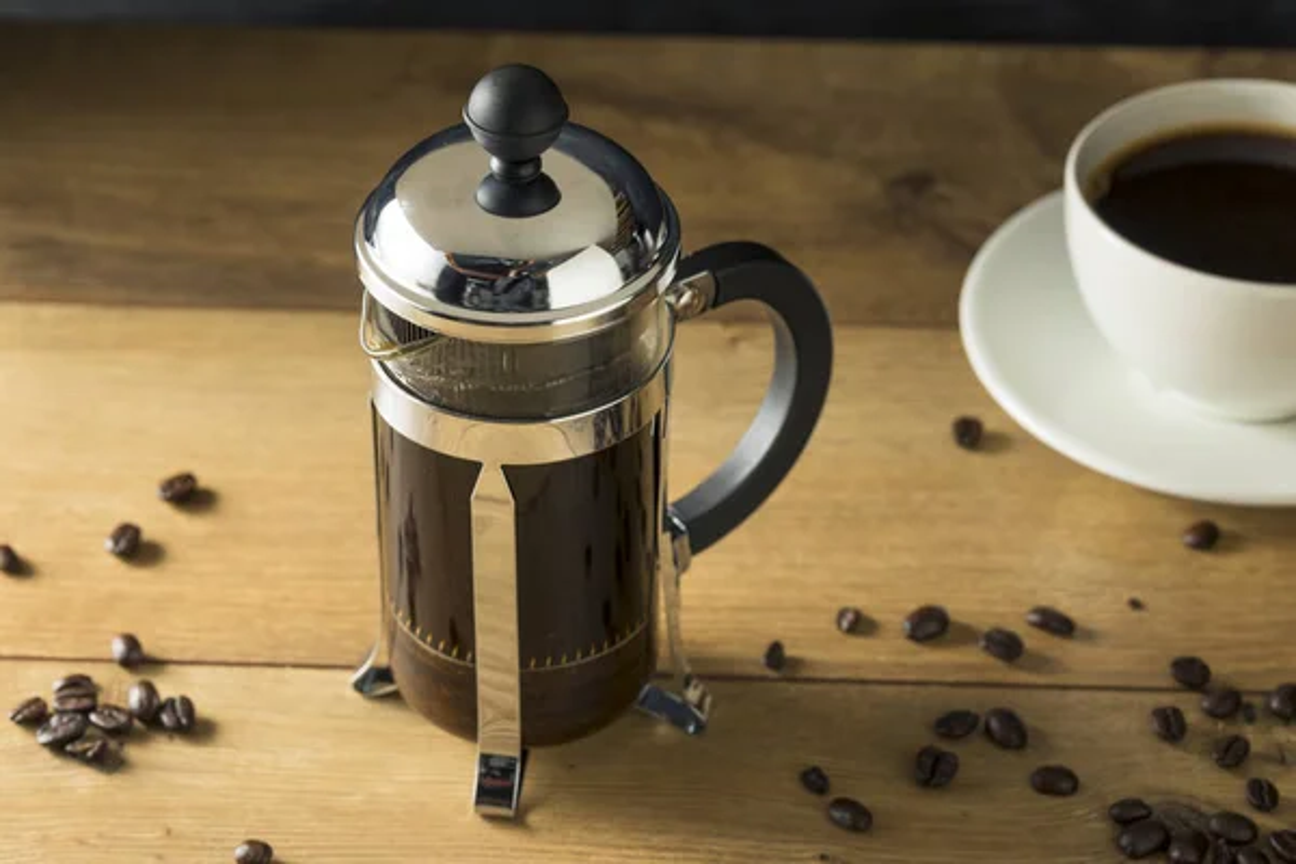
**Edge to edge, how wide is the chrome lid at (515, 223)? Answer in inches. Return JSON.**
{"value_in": 3.1}

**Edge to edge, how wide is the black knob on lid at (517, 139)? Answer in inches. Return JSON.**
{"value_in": 0.8}

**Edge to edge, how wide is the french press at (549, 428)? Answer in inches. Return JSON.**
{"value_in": 4.4}

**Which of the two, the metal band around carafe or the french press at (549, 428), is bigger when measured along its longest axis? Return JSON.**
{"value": "french press"}

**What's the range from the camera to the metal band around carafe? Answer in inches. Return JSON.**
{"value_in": 30.0}

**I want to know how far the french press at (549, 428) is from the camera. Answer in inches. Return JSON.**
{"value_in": 30.0}

